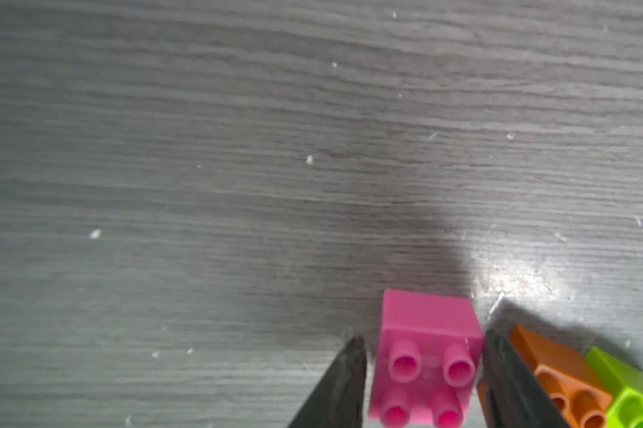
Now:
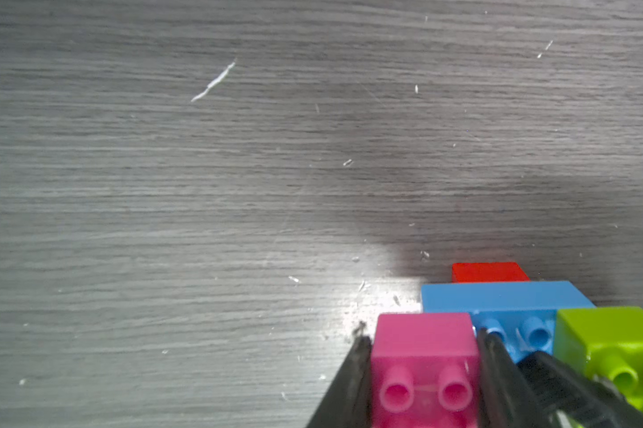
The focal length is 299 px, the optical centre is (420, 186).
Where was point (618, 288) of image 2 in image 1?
out of view
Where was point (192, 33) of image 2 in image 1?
out of view
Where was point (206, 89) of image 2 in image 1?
out of view
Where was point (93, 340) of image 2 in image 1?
[434, 96]
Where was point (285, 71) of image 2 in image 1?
out of view
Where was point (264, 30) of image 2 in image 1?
out of view
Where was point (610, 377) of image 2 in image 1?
moved
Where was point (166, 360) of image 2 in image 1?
[520, 143]
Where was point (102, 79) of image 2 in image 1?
out of view
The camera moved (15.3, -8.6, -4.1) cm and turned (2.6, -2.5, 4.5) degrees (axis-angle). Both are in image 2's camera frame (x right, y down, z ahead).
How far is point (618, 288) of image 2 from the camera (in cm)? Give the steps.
Match in image 1: out of view, so can't triangulate
Depth ≈ 14.9 cm
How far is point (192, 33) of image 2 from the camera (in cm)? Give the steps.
Match in image 1: out of view, so can't triangulate
Depth ≈ 11.8 cm
